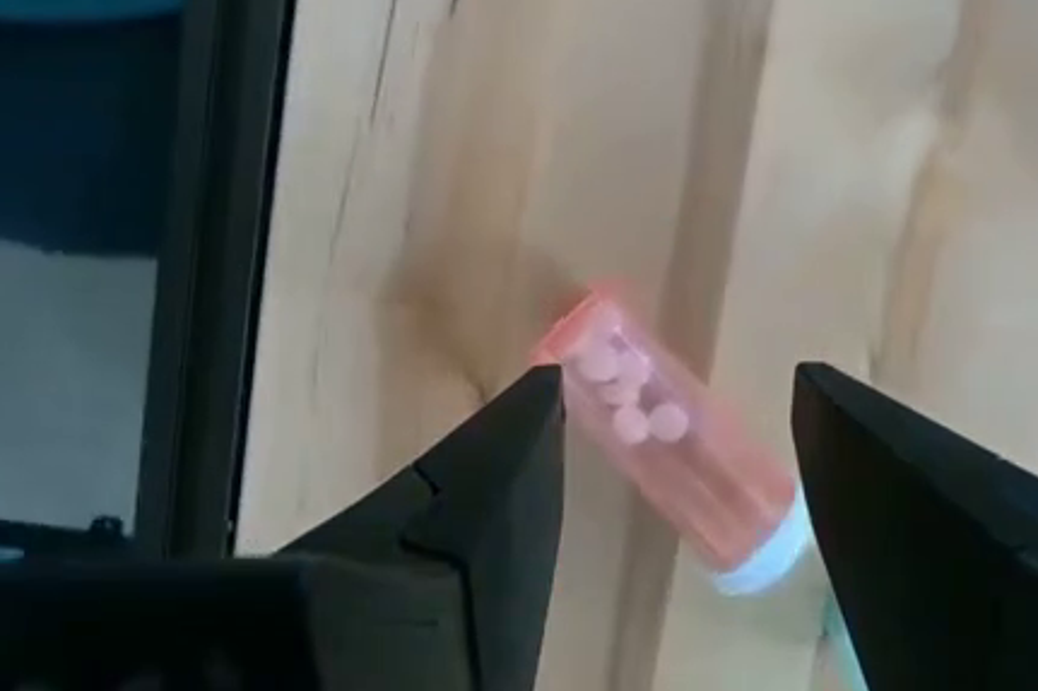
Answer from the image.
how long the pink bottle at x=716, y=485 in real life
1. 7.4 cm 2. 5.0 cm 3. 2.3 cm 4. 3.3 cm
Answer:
1
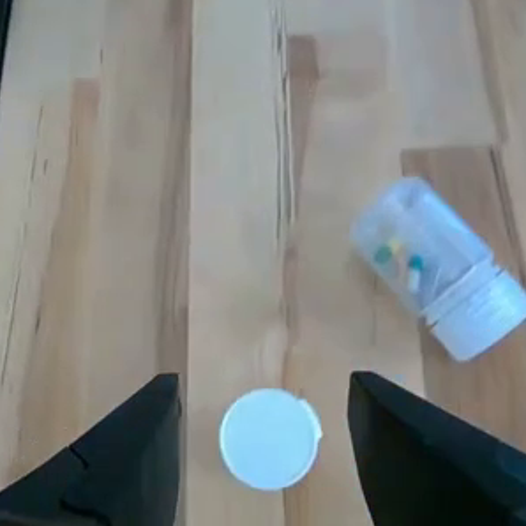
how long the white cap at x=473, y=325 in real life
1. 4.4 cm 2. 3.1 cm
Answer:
2
